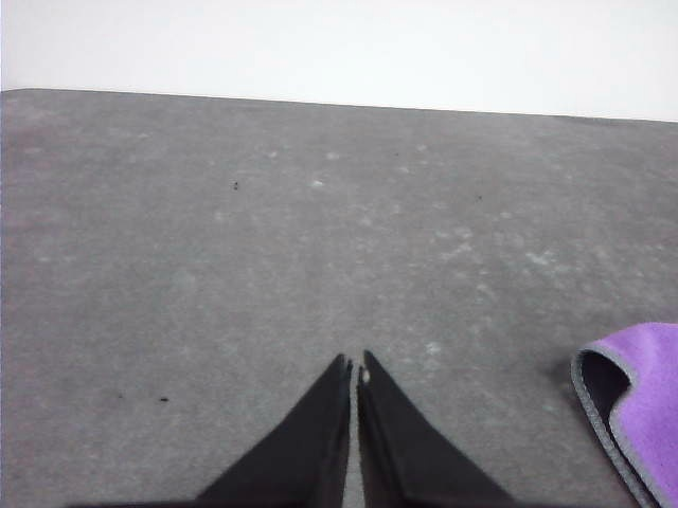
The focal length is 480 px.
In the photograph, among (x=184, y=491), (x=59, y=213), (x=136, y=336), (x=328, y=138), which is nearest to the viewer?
(x=184, y=491)

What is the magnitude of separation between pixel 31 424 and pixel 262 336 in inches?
4.76

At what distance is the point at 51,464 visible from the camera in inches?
8.47

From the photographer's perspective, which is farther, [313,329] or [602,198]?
[602,198]

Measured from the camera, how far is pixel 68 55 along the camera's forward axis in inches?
25.21

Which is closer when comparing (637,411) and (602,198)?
(637,411)

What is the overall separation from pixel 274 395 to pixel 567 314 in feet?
0.68

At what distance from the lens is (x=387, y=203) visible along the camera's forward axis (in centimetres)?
45.3

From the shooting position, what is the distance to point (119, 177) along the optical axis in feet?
1.49

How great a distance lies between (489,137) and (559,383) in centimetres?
42.9

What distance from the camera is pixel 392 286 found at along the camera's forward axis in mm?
345

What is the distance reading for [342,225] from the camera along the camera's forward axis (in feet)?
1.35

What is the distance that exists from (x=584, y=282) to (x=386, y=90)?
429 millimetres

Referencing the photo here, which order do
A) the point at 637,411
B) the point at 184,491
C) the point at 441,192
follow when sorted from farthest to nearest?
the point at 441,192
the point at 637,411
the point at 184,491

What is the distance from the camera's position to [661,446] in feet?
0.77

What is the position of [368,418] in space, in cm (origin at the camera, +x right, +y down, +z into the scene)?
(0.3, 3.3, 9.7)

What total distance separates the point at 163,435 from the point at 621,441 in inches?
8.78

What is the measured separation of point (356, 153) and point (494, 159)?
0.16 meters

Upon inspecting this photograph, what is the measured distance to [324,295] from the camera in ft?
1.08

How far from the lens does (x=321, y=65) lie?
0.66 meters

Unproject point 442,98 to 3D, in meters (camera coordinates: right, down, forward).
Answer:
(0.130, -0.223, 0.698)

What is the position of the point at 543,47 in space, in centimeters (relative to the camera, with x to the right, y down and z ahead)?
(26.2, -28.3, 66.4)

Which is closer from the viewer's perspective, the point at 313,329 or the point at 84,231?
the point at 313,329
